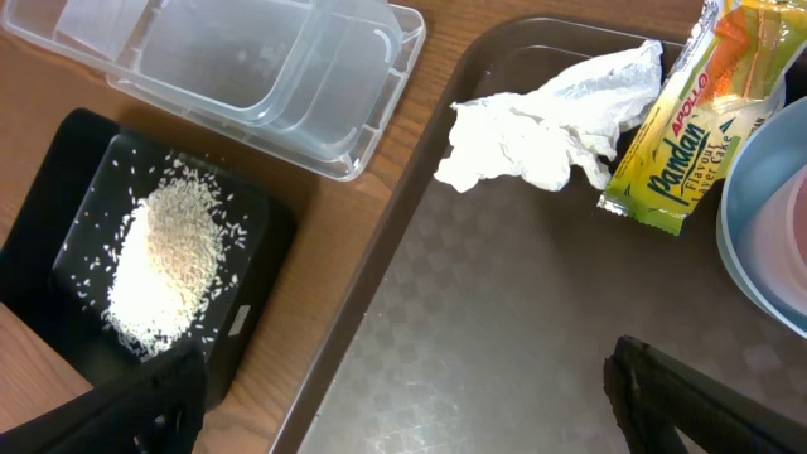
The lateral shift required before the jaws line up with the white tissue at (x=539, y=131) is 7.9cm right.
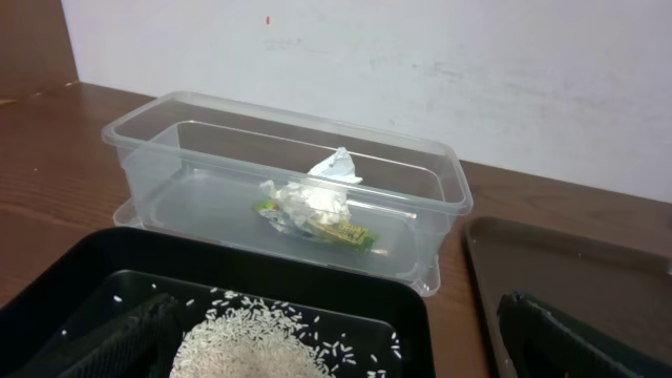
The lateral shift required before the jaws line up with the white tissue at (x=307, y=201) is 2.6cm left.
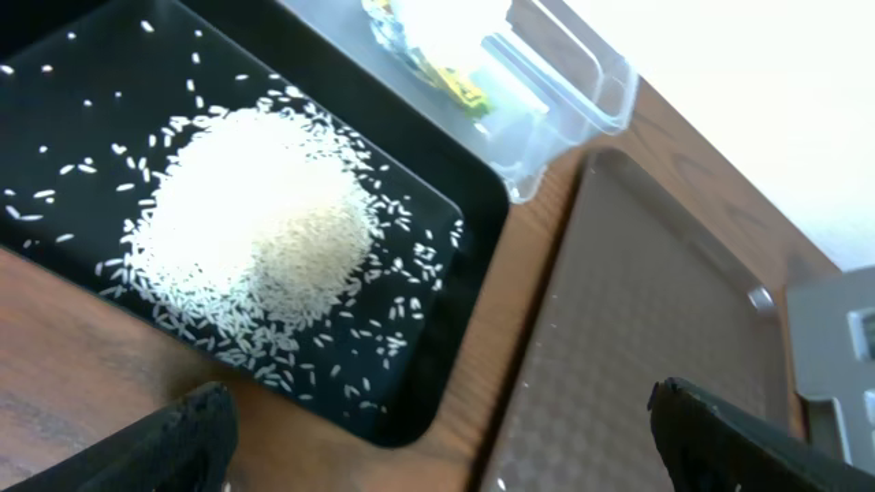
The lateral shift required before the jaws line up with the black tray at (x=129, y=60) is 16.9cm left.
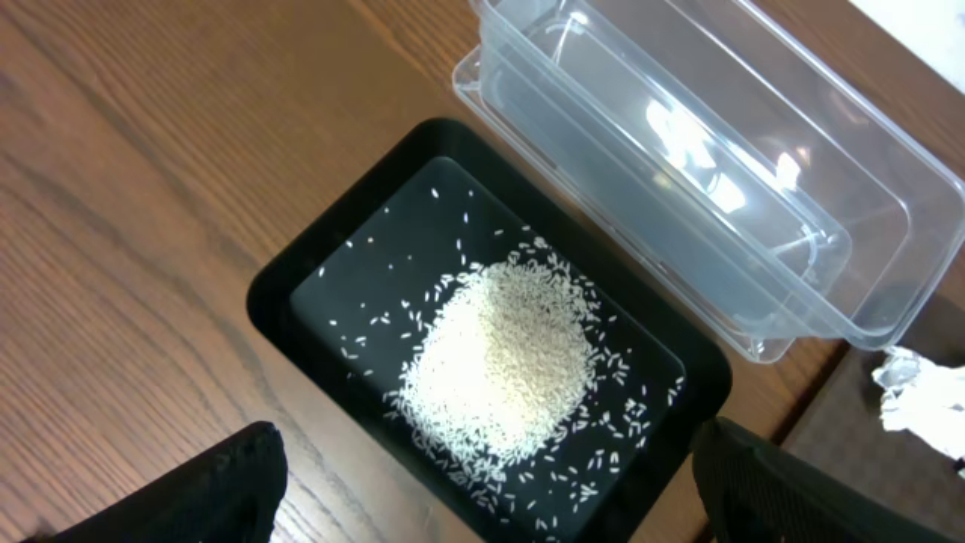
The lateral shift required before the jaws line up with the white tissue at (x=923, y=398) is 30.7cm right.
